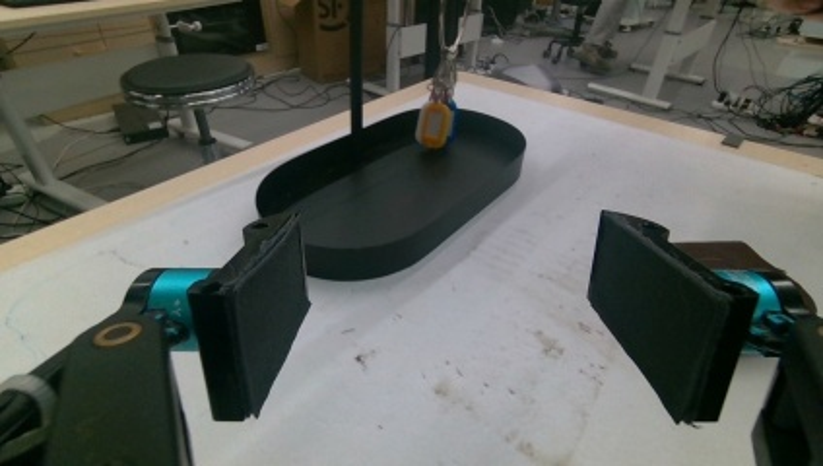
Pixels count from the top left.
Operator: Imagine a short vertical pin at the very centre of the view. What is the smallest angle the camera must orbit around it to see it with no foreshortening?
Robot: 37 deg
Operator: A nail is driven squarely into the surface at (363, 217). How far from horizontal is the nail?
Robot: 89 deg
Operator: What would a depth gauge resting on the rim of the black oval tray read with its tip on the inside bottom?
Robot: 27 mm
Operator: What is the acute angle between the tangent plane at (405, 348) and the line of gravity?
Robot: 90 deg
